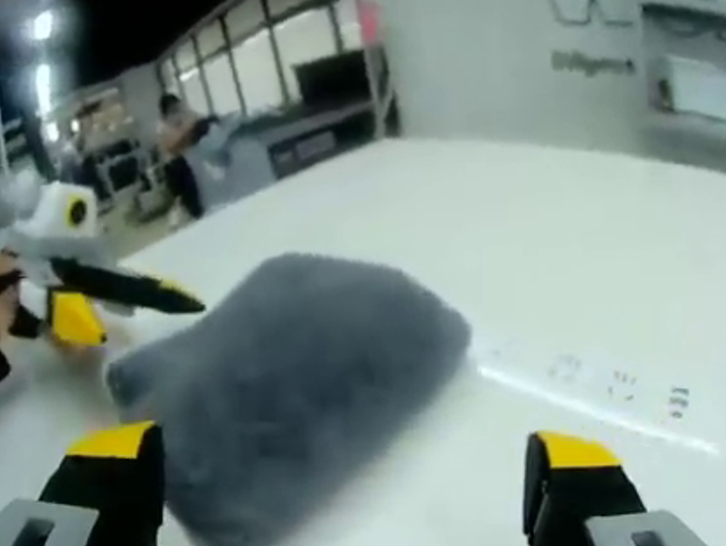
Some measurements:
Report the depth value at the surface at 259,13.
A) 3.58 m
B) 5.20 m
A)
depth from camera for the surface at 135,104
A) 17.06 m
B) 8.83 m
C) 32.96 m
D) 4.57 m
D)
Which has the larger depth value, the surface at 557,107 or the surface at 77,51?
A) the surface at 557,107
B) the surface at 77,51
B)
